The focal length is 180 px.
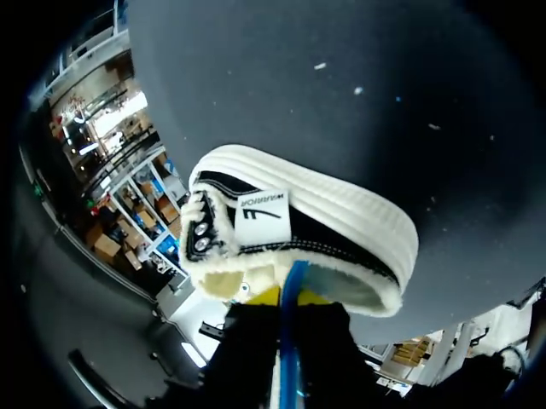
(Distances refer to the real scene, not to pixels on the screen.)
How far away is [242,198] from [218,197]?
1.22 inches

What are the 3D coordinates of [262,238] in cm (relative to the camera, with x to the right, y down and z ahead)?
(-1.3, 1.1, 10.0)

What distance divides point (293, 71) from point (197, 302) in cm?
428.6

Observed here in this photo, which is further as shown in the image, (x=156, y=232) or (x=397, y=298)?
(x=156, y=232)

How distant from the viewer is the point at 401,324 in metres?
0.18

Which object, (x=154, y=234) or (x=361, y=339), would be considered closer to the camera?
(x=361, y=339)

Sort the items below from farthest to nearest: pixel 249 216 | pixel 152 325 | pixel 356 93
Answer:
pixel 152 325 > pixel 249 216 > pixel 356 93

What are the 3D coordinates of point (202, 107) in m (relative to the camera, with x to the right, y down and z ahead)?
(-0.088, -0.118, 0.150)

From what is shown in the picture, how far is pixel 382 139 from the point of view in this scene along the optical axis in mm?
73

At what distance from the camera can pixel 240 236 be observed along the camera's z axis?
0.342 ft

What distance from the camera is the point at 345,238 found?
0.283 ft

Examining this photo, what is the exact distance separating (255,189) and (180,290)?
14.318 ft

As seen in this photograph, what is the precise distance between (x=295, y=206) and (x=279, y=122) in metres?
0.06

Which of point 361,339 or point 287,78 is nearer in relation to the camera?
point 287,78

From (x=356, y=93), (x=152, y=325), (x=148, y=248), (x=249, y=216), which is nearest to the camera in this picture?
(x=356, y=93)

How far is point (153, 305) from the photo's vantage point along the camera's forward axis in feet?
10.23

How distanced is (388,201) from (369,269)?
41 millimetres

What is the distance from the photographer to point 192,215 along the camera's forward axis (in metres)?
0.14

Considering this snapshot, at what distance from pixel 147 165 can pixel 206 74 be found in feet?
8.74

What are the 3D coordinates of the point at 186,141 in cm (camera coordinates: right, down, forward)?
(-16.0, -12.5, 23.9)

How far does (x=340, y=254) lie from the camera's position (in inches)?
3.28

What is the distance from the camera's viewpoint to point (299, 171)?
12.1cm

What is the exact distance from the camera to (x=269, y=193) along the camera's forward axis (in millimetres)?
110
